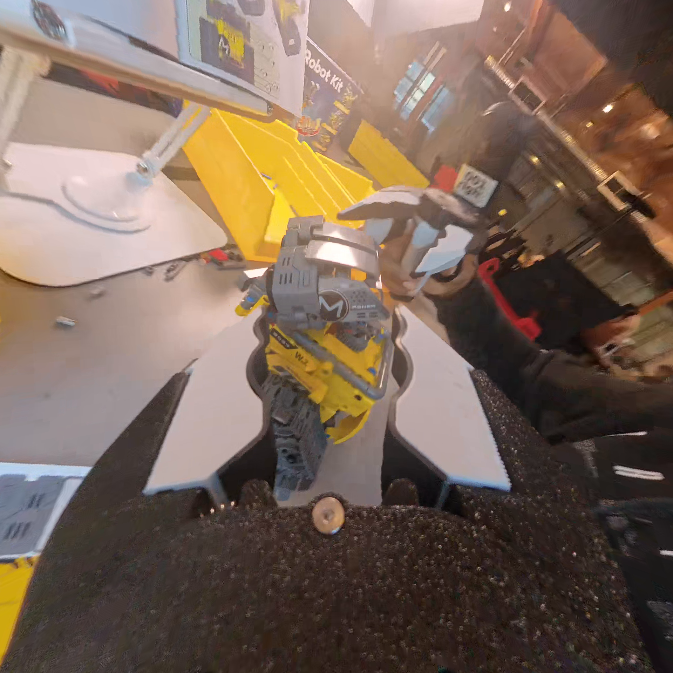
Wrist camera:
What's the distance to the spot at pixel x=561, y=186 from the camera position? Roughly is fine.

Looks like 492 centimeters.

What's the distance to the spot at pixel x=537, y=315 from the camera position? Roughly is fine.

Looks like 125 centimeters.

What's the distance to the spot at pixel x=649, y=97 from the camera position? Roughly is fine.

Looks like 259 centimeters.

